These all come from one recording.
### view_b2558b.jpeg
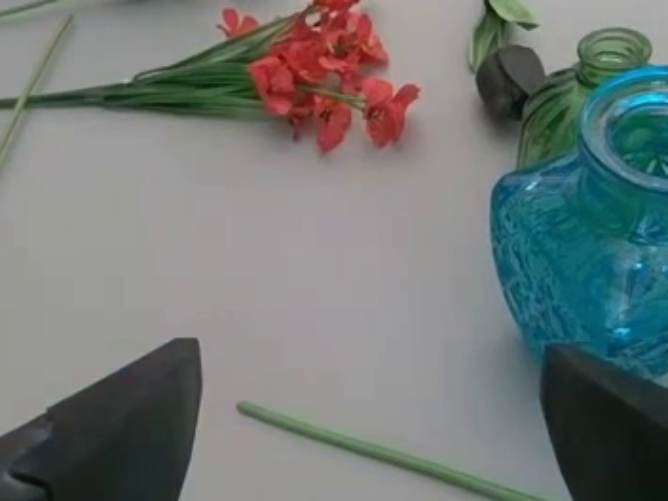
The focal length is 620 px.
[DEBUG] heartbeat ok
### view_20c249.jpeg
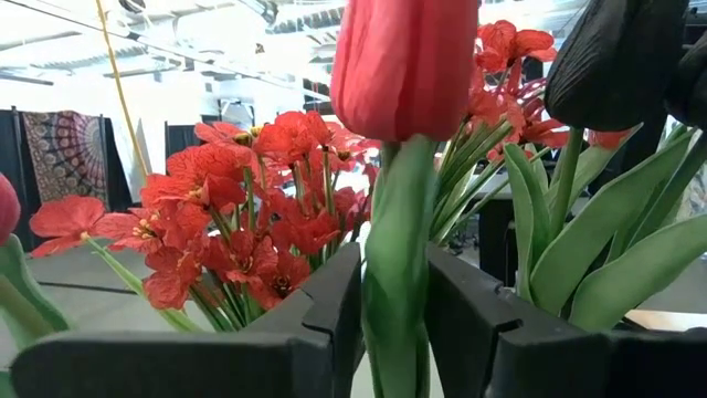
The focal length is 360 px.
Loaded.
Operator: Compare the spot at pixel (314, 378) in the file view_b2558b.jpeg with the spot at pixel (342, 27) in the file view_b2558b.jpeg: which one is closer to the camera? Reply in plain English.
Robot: The spot at pixel (314, 378) in the file view_b2558b.jpeg is in front.
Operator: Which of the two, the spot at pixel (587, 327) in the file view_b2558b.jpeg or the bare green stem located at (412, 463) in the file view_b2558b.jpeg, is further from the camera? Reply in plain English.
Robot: The bare green stem located at (412, 463) in the file view_b2558b.jpeg lies farther out.
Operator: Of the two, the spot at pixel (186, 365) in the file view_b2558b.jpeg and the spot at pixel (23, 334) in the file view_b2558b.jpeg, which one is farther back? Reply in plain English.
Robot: That's the spot at pixel (23, 334) in the file view_b2558b.jpeg.
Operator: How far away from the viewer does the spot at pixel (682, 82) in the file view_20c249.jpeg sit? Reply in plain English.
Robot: Estimated at 98 millimetres.
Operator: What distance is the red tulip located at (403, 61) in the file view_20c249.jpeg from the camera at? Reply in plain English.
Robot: Looks like 75 millimetres.
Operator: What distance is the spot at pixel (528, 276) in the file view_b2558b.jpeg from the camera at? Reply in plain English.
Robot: I'd estimate 198 millimetres.
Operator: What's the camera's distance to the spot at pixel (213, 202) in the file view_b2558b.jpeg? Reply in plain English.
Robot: Roughly 341 millimetres from the viewpoint.
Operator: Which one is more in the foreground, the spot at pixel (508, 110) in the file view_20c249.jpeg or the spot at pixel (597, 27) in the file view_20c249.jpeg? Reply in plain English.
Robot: Should be the spot at pixel (597, 27) in the file view_20c249.jpeg.
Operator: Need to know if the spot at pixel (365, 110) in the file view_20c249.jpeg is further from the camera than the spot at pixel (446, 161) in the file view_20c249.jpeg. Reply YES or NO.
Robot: NO.
